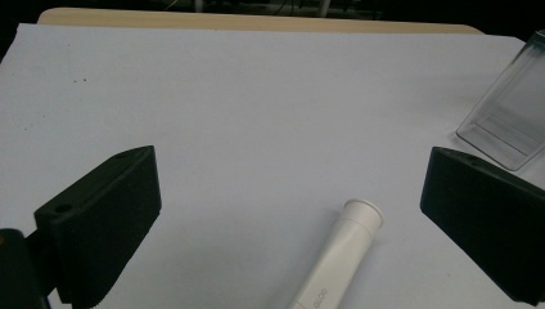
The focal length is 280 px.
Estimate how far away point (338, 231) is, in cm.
17.0
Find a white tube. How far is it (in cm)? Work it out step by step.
Pixel: (343, 252)
Edge pixels: (323, 252), (355, 269)
Apparent size = √((355 − 323)² + (269 − 252)²) = 36 px
Real size ≈ 2.0 cm
Distance from the camera = focal length × real size ÷ apparent size = 280 × 2.0 ÷ 36 = 15.6 cm
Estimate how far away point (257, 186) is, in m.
0.206
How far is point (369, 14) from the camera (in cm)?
228.1
